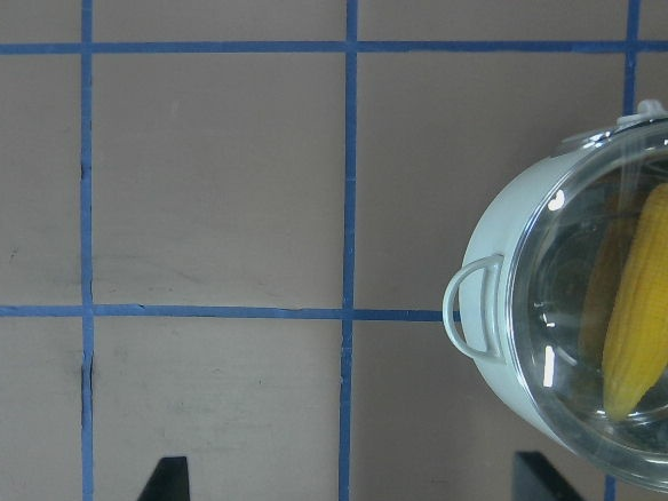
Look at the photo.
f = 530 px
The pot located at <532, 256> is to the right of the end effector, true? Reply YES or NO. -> YES
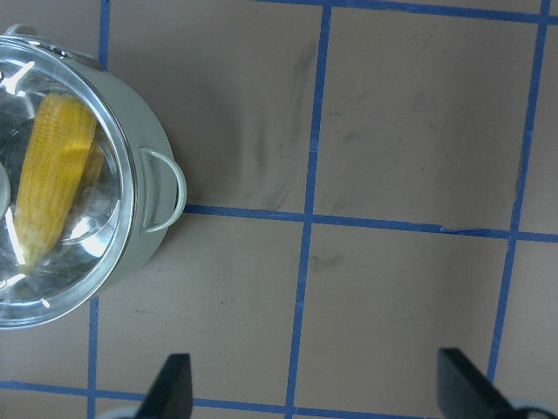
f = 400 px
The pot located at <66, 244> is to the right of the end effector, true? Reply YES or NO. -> NO
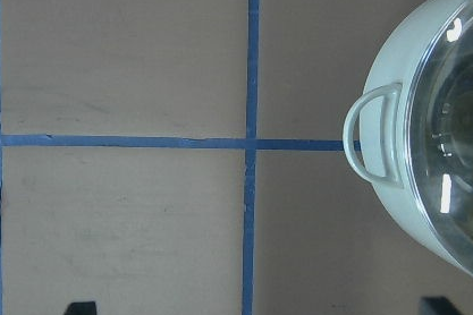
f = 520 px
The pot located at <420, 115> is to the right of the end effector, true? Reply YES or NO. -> YES
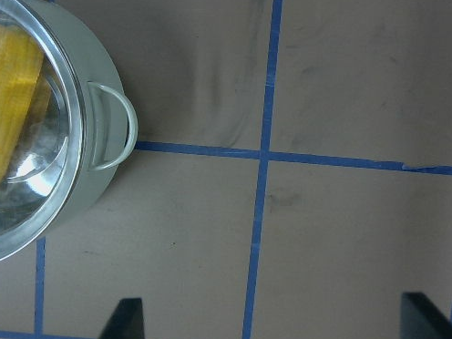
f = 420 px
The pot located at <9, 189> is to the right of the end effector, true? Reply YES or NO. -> NO
